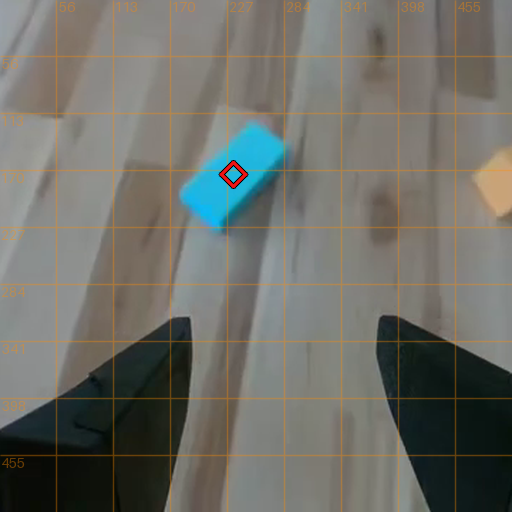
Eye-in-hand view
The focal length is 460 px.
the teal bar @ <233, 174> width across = 31 millimeters.
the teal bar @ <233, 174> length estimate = 64 millimeters.
